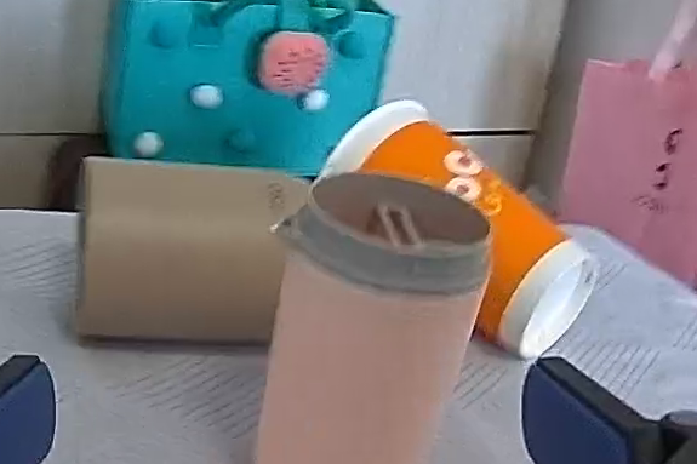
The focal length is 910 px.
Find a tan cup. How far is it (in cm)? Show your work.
Location: (184, 267)
Opposite edges: (187, 344), (194, 164)
Span in the image = √((194 - 187)² + (344 - 164)²) = 180 px
True span ≈ 7.5 cm
Distance from the camera = focal length × true span / span in the image = 910 × 7.5 / 180 = 37.9 cm
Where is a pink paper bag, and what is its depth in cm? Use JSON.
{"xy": [669, 176], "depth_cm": 104.5}
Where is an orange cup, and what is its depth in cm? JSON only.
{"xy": [525, 238], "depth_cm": 41.7}
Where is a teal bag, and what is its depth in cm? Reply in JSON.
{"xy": [251, 73], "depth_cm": 93.7}
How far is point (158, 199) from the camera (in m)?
0.362
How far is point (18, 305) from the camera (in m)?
0.389
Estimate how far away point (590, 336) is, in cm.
45.3
